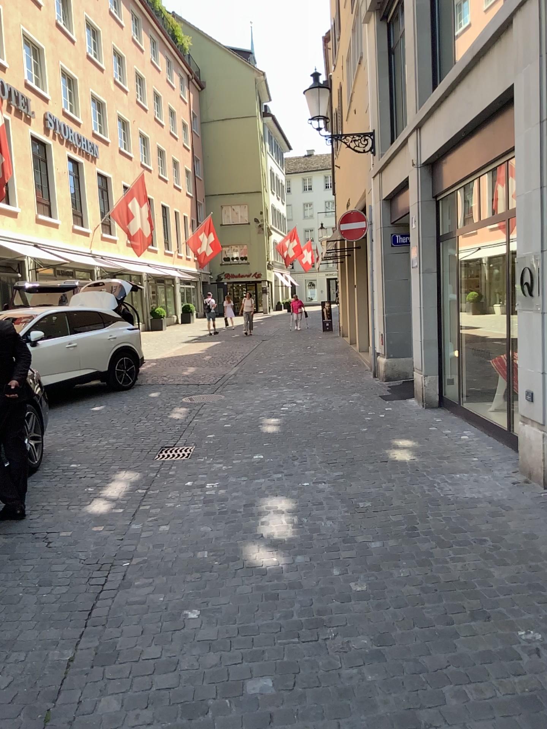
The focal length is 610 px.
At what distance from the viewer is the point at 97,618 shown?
312 cm

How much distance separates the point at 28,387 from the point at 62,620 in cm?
234

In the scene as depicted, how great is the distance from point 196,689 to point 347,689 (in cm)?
62

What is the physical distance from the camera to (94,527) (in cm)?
435

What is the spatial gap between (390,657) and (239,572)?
116 cm

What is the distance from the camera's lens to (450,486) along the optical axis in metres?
4.71

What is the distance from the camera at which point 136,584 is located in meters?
3.47

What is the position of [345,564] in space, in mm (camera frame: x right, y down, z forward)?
(409, 1177, 3545)

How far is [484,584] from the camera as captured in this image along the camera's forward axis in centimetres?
318

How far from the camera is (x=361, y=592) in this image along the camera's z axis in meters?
3.19

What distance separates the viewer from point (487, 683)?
2.39m

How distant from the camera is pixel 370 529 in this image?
4.02m

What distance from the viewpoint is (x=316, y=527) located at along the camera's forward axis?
414 cm

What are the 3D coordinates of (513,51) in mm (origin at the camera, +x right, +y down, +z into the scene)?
(1783, -2330, 4547)

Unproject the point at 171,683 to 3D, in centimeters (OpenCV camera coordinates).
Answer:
(-44, 135, 256)
